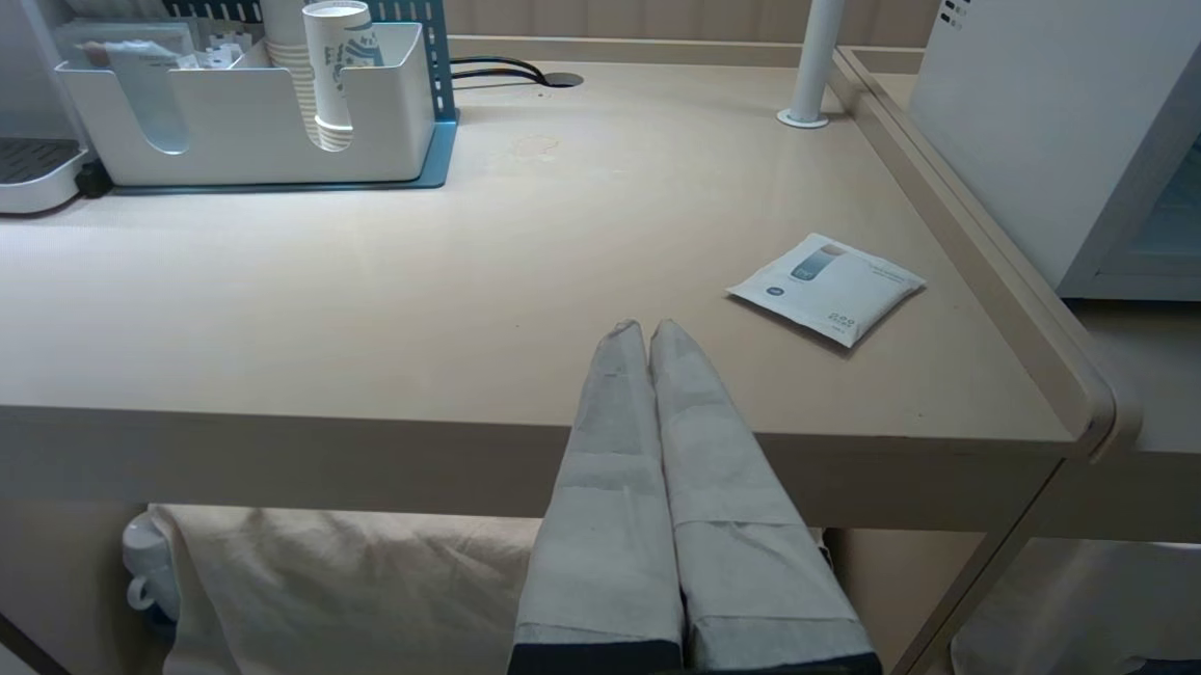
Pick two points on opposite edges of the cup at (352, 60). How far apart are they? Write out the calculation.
Physical span ≈ 5.7 cm
Opposite edges: (312, 66), (381, 56)
Span in the image = sqrt((381 - 312)^2 + (66 - 56)^2) = 70 px
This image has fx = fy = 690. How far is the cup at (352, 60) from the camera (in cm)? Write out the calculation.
Depth = focal length * physical span / span in the image = 690 * 5.7 / 70 = 56.2 cm
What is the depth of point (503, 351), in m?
0.460
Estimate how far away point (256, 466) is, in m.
0.447
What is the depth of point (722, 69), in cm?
91.0
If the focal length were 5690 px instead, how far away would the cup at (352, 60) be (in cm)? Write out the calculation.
Depth = focal length * physical span / span in the image = 5690 * 5.7 / 70 = 463.3 cm
